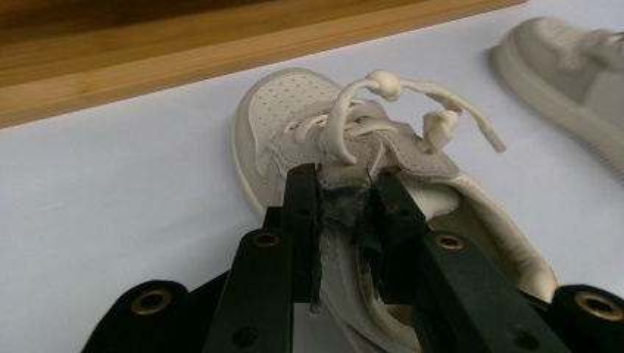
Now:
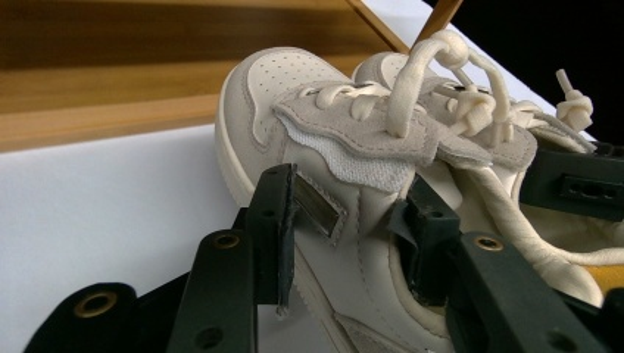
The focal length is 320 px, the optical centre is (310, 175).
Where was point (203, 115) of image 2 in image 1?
[293, 49]
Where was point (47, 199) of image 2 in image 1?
[176, 133]
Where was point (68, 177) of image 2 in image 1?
[188, 113]
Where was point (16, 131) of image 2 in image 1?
[140, 76]
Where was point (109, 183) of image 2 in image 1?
[223, 116]
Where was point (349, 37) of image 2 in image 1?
out of view
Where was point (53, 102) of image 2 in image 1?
[160, 50]
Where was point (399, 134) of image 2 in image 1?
moved
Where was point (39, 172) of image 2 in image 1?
[163, 111]
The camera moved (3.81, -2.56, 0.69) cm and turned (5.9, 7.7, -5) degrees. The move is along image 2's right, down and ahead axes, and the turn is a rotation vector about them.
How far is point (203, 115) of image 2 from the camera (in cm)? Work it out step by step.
Match in image 1: (293, 49)
Lens distortion: small
Without the rotation = (293, 49) rotated by (-5.9, -7.7, 5) degrees = (260, 81)
Parallax in x = 260 - 203 = 57 px
Pixels from centre = 260 - 310 = -50 px
Depth = (focal length * move right - pixels from centre * move ahead) / parallax = (320 * 3.81 - (-50) * 0.69) / 57 = (1219.2 - (-34.5)) / 57 = 1253.7 / 57 = 22.0 cm
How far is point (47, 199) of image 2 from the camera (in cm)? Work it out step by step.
Match in image 1: (176, 133)
Lens distortion: small
Without the rotation = (176, 133) rotated by (-5.9, -7.7, 5) degrees = (127, 150)
Parallax in x = 127 - 47 = 80 px
Pixels from centre = 127 - 310 = -183 px
Depth = (focal length * move right - pixels from centre * move ahead) / parallax = (320 * 3.81 - (-183) * 0.69) / 80 = (1219.2 - (-126.27)) / 80 = 1345.47 / 80 = 16.8 cm
